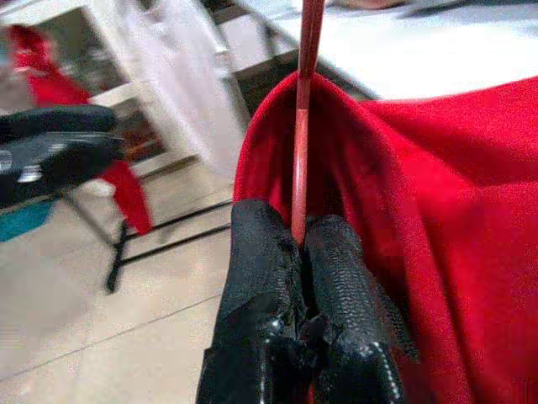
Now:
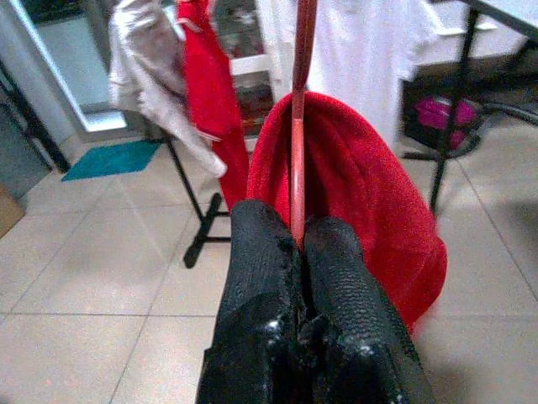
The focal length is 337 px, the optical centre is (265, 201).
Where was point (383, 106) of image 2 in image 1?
[218, 101]
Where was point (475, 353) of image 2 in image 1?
hidden
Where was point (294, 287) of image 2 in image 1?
on the gripper
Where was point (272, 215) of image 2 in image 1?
on the gripper
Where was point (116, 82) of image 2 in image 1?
out of view
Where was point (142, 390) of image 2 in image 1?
out of view
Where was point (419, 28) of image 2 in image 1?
[214, 37]
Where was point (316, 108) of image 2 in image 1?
on the gripper
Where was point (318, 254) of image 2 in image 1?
on the gripper
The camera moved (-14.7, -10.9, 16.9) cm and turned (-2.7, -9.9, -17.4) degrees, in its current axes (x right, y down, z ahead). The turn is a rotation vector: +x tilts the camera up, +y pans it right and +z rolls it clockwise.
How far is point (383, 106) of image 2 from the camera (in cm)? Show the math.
In image 1: (218, 101)
Lens distortion: small
Without the rotation = (218, 101) rotated by (2.7, 9.9, 17.4) degrees = (310, 83)
Disparity in x = 310 − 383 = -73 px
Pixels from centre = 310 − 265 = 45 px
Depth = (focal length × move right − pixels from centre × move ahead) / disparity = (337 × (-14.7) − 45 × 16.9) / (-73) = (-4953.9 − 760.5) / (-73) = -5714.4 / (-73) = 78.3 cm
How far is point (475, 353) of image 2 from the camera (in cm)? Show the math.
In image 1: hidden, so can't triangulate
Depth by eye ≈ 80.5 cm
